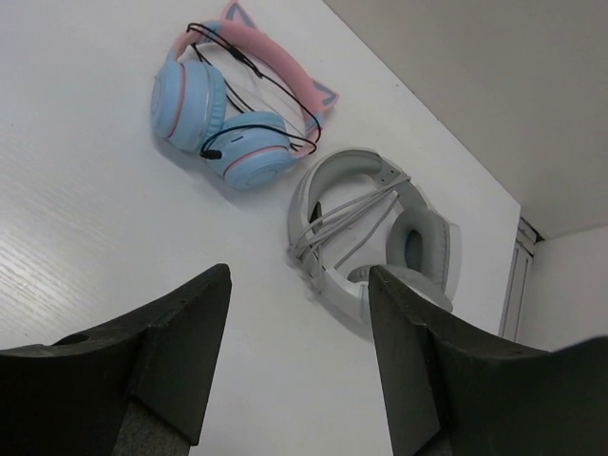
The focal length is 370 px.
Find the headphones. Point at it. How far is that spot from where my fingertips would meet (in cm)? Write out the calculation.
Where the fingertips would meet: pixel (297, 273), depth ≈ 14.9 cm
Headphones: pixel (248, 147), depth ≈ 33.2 cm
Forward = object depth - fingertip depth = 33.2 - 14.9 = 18.3 cm
Right of the fingertips ≈ -5.1 cm
Down from the fingertips ≈ -8.8 cm
Distance = √(forward² + right² + down²) = √(18.3² + (-5.1)² + (-8.8)²) = 20.9 cm
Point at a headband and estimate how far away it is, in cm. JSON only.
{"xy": [235, 28], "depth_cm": 41.7}
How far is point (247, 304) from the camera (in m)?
0.364
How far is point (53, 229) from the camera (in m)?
0.299
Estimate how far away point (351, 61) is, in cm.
54.9
